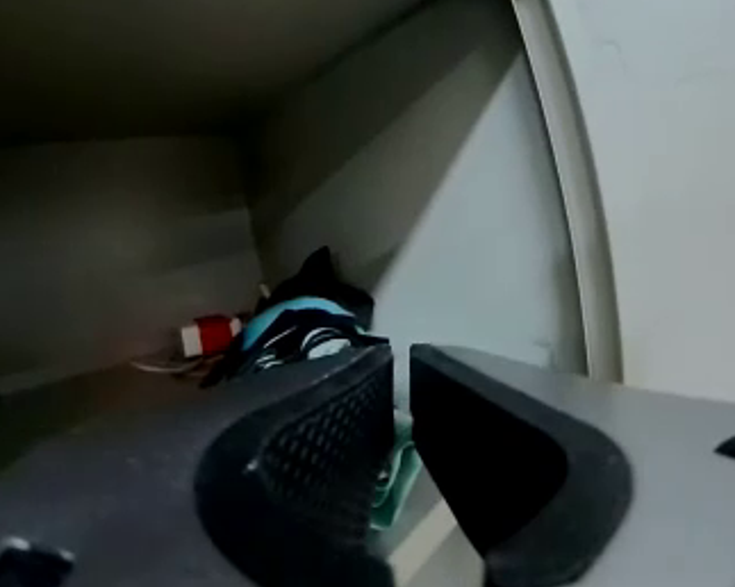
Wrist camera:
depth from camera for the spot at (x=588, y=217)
4.7 in.
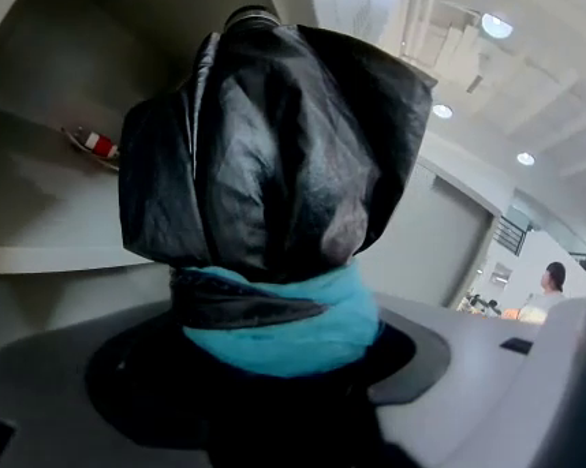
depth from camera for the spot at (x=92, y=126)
8.9 in.
